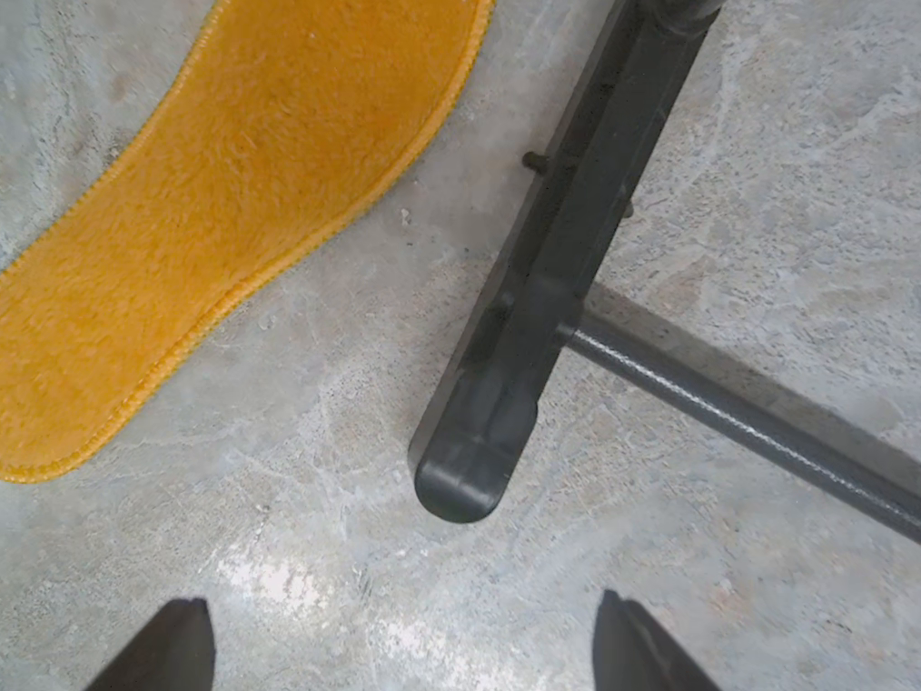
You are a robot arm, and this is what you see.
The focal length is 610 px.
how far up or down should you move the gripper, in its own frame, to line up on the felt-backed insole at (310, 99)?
up: 0.047 m
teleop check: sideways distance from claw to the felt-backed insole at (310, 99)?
left: 0.030 m
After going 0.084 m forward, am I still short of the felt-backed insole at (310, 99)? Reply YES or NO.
YES
